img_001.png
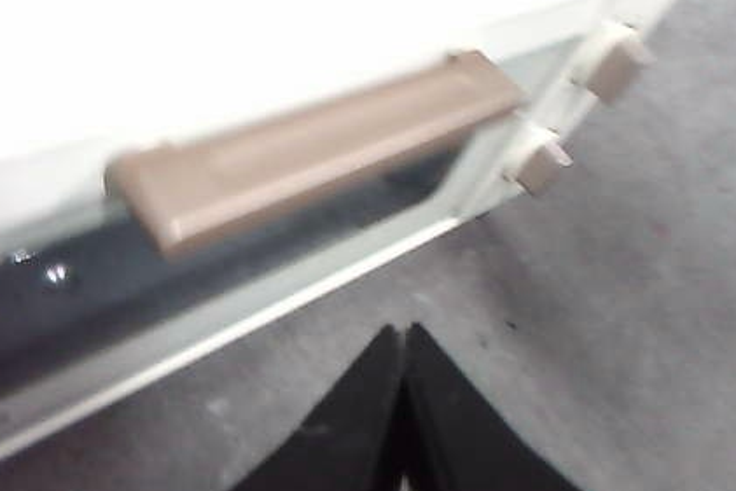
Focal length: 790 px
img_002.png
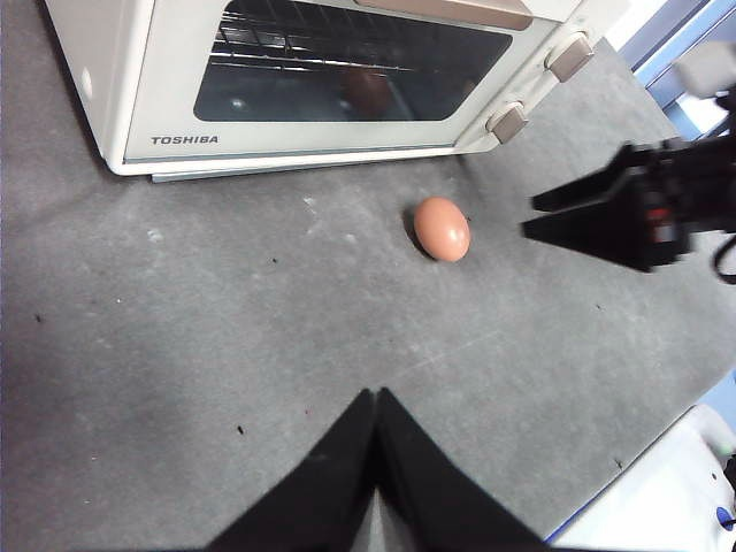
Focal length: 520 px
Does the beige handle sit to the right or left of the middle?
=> Right
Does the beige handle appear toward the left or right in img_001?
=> Left
